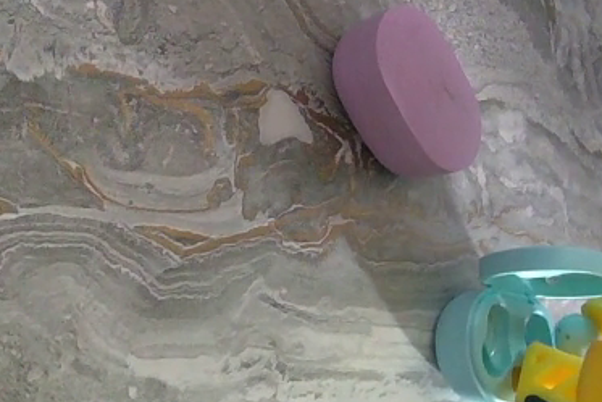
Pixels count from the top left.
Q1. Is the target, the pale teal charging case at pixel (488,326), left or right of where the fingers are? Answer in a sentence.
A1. Relative to my fingers, the pale teal charging case at pixel (488,326) is on my right.

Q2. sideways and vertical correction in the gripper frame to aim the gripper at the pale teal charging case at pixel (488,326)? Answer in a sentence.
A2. To center the pale teal charging case at pixel (488,326) on the tool axis, the gripper moves 79 millimeters right and 77 millimeters down.

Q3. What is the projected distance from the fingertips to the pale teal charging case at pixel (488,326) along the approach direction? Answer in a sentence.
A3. In the gripper's forward direction, the gap from the tips to the pale teal charging case at pixel (488,326) measures 99 millimeters.

